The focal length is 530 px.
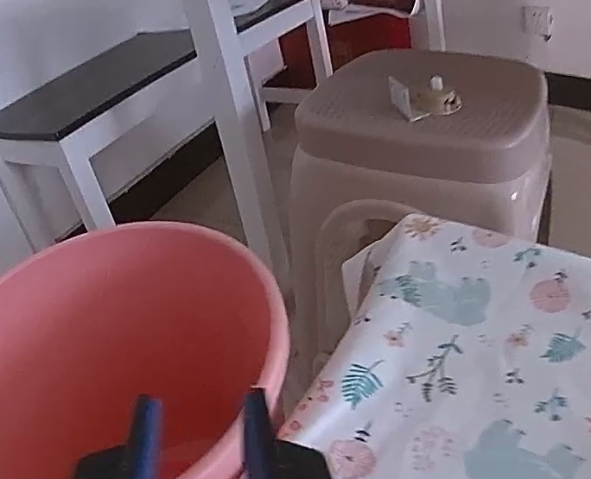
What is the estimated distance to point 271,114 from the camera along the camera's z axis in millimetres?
1744

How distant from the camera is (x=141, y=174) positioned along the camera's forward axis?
1347mm

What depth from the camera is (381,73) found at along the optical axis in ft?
2.085

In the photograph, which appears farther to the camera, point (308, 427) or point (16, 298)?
point (16, 298)

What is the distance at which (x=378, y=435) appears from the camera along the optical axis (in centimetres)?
23.9

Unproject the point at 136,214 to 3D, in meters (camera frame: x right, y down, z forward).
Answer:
(-0.410, -0.067, 1.333)

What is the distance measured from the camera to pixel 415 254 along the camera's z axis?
0.327m

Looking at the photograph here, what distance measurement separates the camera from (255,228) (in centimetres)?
75.5

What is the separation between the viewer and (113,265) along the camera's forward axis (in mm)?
348

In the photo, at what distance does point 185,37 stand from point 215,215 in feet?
1.535

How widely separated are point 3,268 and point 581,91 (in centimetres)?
170.2

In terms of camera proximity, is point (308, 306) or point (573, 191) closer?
point (308, 306)

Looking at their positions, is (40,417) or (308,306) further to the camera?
(308,306)

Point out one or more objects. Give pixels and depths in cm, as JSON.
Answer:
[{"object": "desk", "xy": [499, 357], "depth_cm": 26.4}]

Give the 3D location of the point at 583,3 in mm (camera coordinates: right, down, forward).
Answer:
(900, -709, 1326)

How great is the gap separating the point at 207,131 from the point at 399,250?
1281mm

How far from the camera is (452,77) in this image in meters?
0.600

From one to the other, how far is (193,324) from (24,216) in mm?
829
